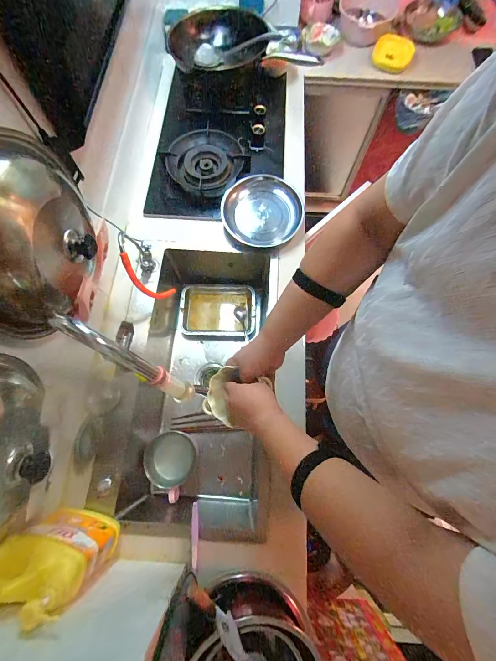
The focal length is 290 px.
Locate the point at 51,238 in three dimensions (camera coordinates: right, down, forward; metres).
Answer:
(-0.371, -0.173, 0.539)

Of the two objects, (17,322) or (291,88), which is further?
(291,88)

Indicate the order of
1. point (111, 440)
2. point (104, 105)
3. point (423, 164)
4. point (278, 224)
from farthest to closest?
point (104, 105), point (278, 224), point (111, 440), point (423, 164)

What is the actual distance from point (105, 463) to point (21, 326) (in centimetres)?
40.6

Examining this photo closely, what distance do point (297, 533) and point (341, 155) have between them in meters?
1.670

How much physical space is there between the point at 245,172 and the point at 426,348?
2.817 ft

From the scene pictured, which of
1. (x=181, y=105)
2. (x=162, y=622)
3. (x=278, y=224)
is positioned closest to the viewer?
(x=162, y=622)

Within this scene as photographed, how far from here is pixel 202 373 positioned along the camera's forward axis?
942mm

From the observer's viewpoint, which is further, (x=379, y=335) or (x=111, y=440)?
(x=111, y=440)

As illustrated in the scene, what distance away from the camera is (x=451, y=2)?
1253 millimetres

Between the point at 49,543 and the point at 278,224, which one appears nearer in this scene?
the point at 49,543

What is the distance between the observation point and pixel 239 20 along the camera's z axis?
1011mm

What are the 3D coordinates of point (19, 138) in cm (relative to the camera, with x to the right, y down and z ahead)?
(-35.9, -30.2, 44.9)

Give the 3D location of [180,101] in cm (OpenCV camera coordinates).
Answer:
(-24.2, -81.8, 101.8)

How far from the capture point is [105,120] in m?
1.227

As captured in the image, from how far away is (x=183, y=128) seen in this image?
1.081 metres

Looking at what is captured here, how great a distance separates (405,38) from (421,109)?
0.324 meters

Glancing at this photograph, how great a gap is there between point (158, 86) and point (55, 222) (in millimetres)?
1110

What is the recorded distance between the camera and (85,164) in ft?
4.366

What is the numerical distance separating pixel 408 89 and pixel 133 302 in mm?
1437

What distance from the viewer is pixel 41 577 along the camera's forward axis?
0.422 meters

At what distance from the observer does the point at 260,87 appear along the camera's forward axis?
1050 mm

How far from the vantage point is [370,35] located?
3.886 ft
